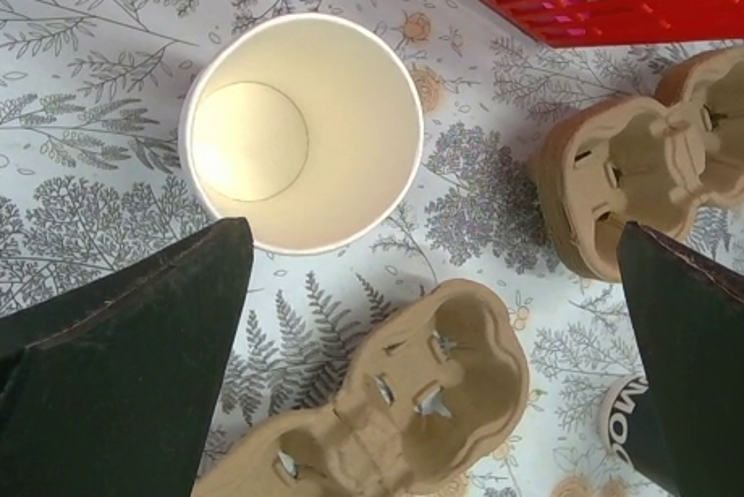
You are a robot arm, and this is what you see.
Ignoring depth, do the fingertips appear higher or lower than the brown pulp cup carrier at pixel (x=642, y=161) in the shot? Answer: lower
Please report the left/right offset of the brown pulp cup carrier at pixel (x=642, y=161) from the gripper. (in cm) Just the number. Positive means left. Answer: -13.3
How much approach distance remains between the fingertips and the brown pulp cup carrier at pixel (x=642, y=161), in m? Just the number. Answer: 0.186
